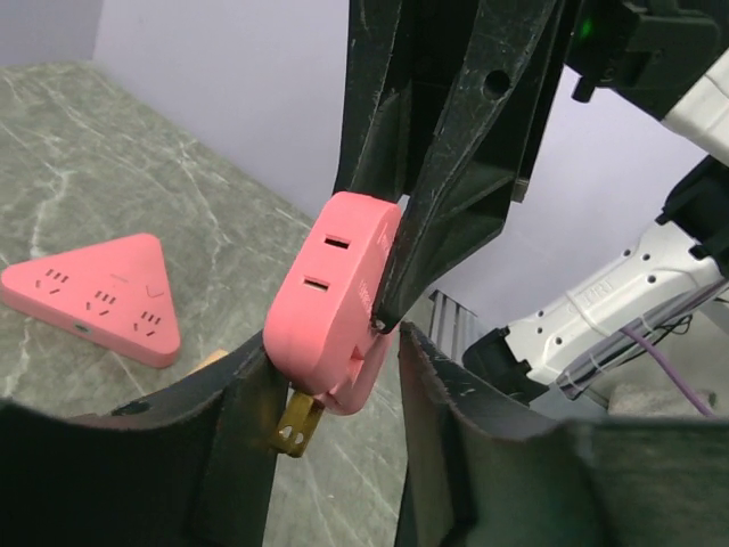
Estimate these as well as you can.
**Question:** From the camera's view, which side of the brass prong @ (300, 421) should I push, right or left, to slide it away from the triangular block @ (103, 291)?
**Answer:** left

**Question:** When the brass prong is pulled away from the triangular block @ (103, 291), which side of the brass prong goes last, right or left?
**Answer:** left

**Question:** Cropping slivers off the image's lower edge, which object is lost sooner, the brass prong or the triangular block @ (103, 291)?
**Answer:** the brass prong

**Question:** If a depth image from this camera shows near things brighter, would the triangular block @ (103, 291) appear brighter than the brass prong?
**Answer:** no

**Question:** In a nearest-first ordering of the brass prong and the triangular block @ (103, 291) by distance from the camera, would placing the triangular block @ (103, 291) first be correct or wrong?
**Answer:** wrong

